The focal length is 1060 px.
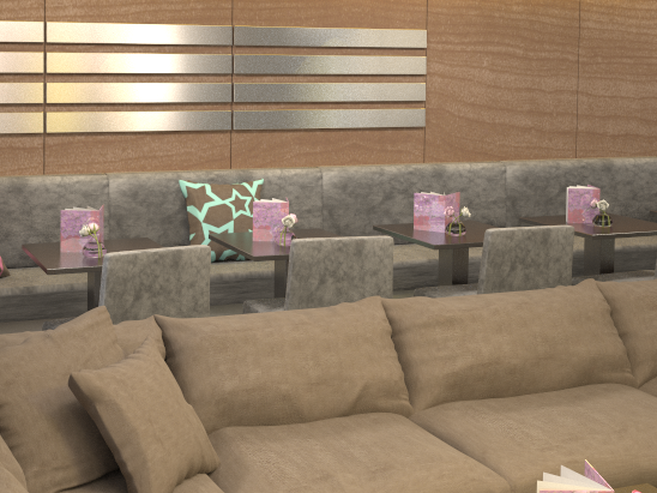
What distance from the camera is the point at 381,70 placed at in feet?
17.5

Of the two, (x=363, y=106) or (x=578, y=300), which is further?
(x=363, y=106)

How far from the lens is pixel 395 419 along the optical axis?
3055 mm

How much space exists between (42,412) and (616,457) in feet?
4.76

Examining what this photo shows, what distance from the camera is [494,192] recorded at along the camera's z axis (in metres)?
5.57

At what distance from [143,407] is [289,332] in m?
0.62

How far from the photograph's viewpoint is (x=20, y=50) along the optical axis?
4.56 meters

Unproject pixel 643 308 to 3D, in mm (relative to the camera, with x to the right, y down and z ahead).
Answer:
(996, 189, 3533)

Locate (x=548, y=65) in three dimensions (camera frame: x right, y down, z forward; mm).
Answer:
(1195, -985, 5805)

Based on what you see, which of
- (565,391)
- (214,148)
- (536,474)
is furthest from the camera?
(214,148)

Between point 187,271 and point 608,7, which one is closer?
point 187,271

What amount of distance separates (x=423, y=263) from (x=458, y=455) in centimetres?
222

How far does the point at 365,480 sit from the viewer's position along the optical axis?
8.65ft

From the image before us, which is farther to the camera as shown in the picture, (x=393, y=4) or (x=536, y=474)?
(x=393, y=4)

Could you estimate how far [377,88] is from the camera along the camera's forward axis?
5.35m

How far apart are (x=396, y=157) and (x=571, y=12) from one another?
1322 mm

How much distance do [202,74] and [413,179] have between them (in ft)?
3.90

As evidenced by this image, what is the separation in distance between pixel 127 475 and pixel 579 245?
3.54 metres

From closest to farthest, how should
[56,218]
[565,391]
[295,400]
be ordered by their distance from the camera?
[295,400] < [565,391] < [56,218]

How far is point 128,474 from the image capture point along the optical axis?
2418mm

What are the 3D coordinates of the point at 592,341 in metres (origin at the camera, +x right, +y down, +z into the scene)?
(0.80, 0.28, 3.40)

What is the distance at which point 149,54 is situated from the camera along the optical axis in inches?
189

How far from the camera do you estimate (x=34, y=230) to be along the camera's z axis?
14.9 ft
